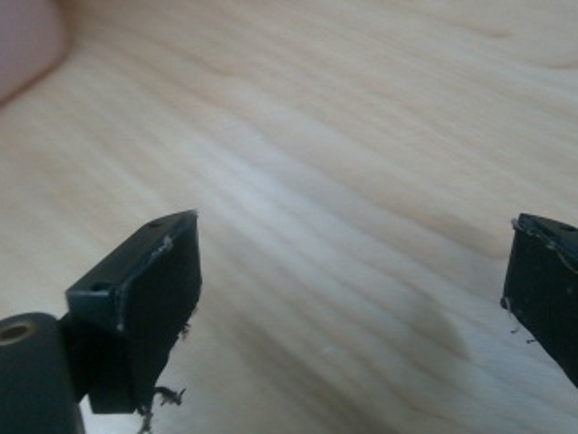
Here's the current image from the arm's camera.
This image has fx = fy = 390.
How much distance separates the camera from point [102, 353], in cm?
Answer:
6.6 cm
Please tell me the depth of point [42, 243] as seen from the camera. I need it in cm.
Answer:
13.1 cm
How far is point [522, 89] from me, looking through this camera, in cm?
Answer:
15.9 cm
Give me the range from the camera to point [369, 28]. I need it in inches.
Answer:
7.1 in
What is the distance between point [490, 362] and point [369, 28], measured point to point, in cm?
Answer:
14.9 cm
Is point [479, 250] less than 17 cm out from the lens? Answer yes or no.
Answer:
yes
